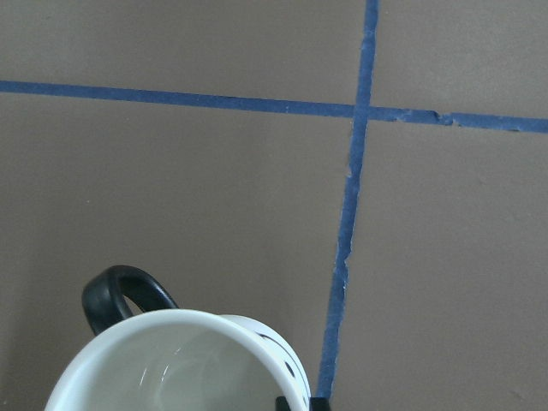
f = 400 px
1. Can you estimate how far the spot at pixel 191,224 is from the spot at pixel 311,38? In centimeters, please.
16.1 centimeters
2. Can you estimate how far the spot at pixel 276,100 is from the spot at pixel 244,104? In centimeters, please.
2.4 centimeters
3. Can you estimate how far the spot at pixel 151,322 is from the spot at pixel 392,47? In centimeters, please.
24.3 centimeters
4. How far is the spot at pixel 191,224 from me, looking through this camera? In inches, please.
10.9 inches
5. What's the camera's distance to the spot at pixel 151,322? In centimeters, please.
14.3 centimeters
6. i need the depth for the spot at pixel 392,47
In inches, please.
11.1 inches
